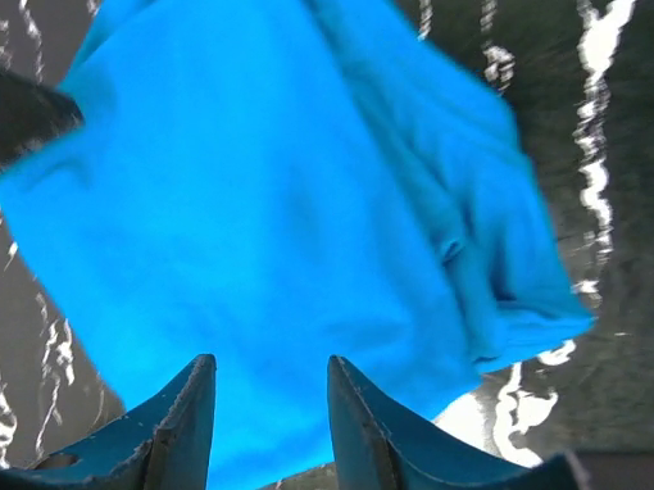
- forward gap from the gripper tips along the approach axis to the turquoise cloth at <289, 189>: 0.095 m
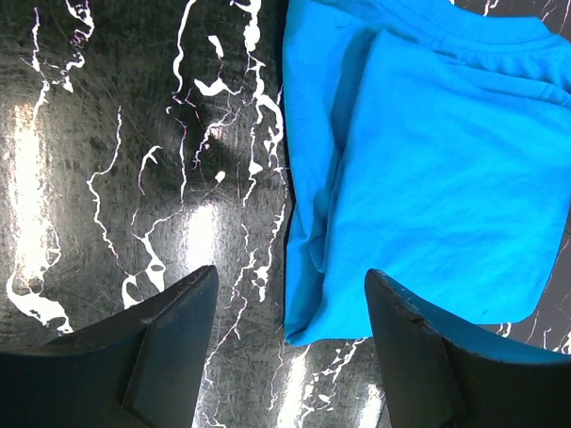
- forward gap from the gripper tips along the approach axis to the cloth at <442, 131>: 0.108 m
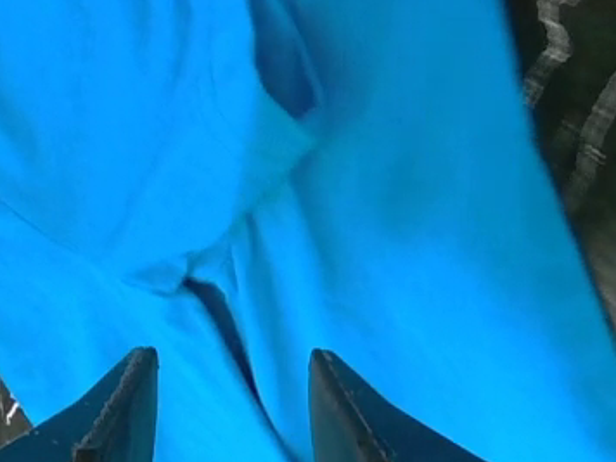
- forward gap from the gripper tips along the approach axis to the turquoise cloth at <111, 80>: 0.091 m
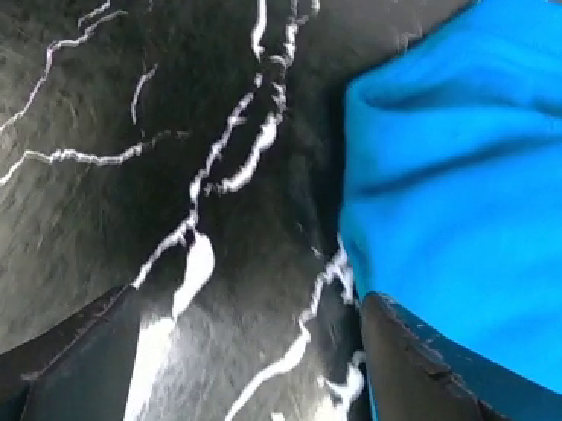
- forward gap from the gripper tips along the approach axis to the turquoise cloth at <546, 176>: 0.053 m
